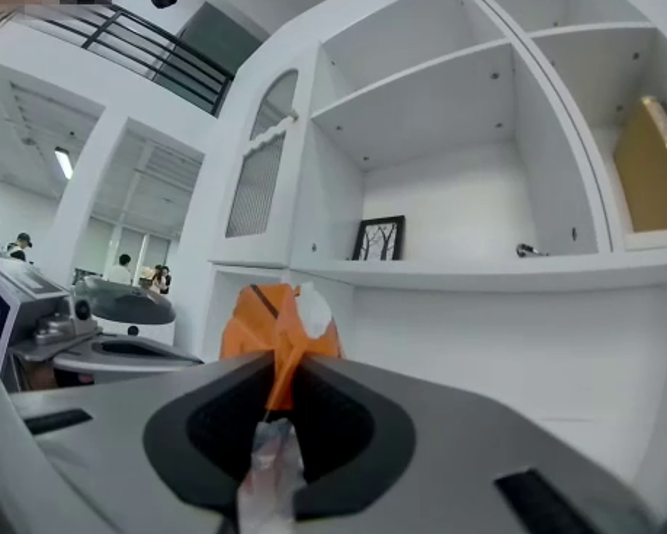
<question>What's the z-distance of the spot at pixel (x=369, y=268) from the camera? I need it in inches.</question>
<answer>10.8 in</answer>
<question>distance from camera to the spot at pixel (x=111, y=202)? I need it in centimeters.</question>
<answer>286.5 cm</answer>
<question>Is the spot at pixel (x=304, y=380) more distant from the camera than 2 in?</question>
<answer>Yes</answer>
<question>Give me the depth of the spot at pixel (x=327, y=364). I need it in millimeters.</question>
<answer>99 mm</answer>
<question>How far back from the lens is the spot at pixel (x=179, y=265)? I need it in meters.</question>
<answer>1.356 m</answer>
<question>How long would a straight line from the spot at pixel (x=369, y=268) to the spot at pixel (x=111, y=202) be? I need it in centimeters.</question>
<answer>524.2 cm</answer>
